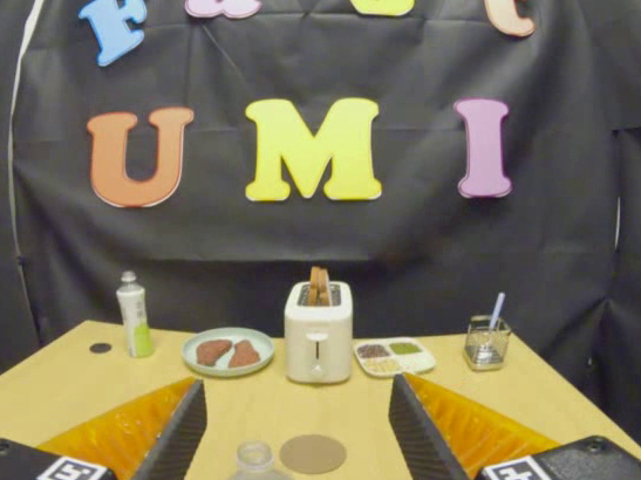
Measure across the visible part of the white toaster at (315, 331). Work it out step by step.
Physical size ≈ 11.4 cm
Edges: (285, 331), (352, 331)
Apparent size = 352 - 285 = 67 px
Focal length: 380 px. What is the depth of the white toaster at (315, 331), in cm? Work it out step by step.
Depth = focal length · physical size / apparent size = 380 · 11.4 / 67 = 64.7 cm
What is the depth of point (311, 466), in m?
0.416
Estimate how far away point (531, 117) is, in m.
0.873
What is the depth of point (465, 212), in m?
0.914
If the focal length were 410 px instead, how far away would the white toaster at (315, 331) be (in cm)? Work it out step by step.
Depth = focal length · physical size / apparent size = 410 · 11.4 / 67 = 69.8 cm
